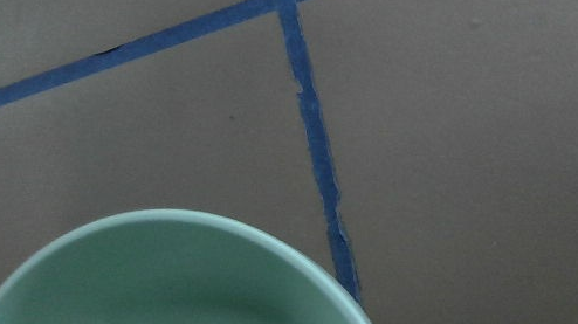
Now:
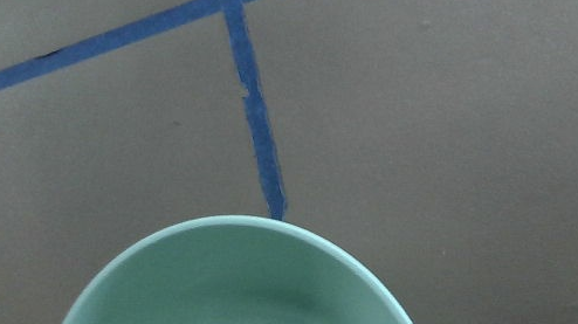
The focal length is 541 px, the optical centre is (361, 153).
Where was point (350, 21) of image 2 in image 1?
[401, 20]
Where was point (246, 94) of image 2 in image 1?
[300, 90]
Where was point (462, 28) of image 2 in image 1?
[512, 27]
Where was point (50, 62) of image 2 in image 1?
[109, 59]
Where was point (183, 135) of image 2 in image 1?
[238, 129]
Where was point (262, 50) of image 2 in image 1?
[315, 48]
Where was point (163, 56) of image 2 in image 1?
[218, 53]
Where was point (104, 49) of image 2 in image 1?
[161, 46]
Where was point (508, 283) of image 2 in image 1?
[557, 274]
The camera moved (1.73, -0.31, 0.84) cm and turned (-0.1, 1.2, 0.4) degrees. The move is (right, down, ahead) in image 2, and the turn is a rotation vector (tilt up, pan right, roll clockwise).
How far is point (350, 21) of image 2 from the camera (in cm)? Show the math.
Match in image 1: (401, 20)
Lens distortion: small
Corrected for the turn = (401, 20) rotated by (0.1, -1.2, -0.4) degrees = (389, 19)
Disparity in x = 389 - 350 = 39 px
Pixels from centre = 389 - 361 = 28 px
Depth = (focal length · move right - pixels from centre · move ahead) / disparity = (541 · 1.73 - 28 · 0.84) / 39 = (935.93 - 23.52) / 39 = 912.41 / 39 = 23.4 cm
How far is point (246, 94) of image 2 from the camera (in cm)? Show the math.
Match in image 1: (300, 90)
Lens distortion: small
Corrected for the turn = (300, 90) rotated by (0.1, -1.2, -0.4) degrees = (288, 89)
Disparity in x = 288 - 246 = 42 px
Pixels from centre = 288 - 361 = -73 px
Depth = (focal length · move right - pixels from centre · move ahead) / disparity = (541 · 1.73 - (-73) · 0.84) / 42 = (935.93 - (-61.32)) / 42 = 997.25 / 42 = 23.7 cm
